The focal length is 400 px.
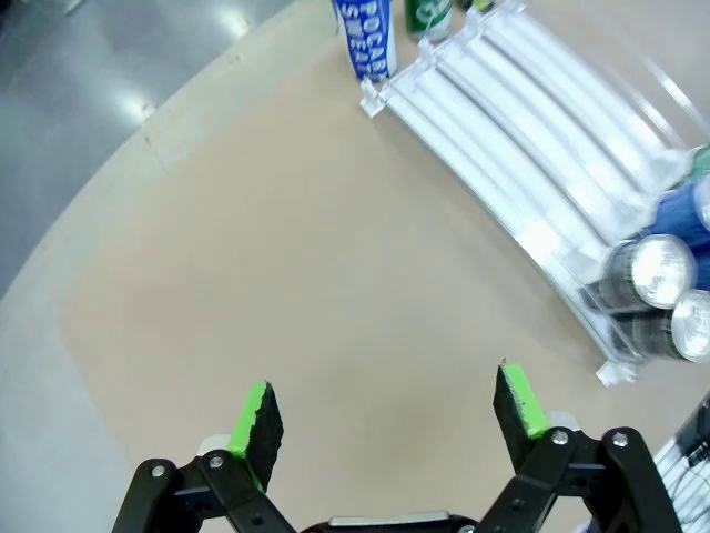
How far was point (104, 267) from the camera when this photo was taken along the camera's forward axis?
431 millimetres

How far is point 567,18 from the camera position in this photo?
0.378m

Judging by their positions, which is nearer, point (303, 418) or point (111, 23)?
point (303, 418)

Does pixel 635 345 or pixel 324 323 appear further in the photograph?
pixel 324 323

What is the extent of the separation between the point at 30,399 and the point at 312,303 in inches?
69.38

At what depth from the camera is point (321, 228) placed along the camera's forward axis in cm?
39.1

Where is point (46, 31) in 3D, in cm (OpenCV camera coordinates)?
(-225.0, -175.0, 189.7)

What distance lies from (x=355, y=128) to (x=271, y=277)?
0.175 meters

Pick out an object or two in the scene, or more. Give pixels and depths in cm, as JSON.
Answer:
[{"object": "rack", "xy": [533, 123], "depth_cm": 36.4}]

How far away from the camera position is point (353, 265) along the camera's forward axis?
1.254 feet

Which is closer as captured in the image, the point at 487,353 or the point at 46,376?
the point at 487,353

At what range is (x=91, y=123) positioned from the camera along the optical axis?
5.287 ft

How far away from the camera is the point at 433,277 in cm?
36.9

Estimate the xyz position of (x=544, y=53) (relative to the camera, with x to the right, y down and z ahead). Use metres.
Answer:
(0.213, -0.245, 0.371)

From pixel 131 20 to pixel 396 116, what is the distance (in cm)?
222.8

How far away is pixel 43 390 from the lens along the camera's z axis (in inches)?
51.08

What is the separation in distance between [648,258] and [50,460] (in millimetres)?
1999

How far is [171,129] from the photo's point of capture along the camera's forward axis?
150.9cm
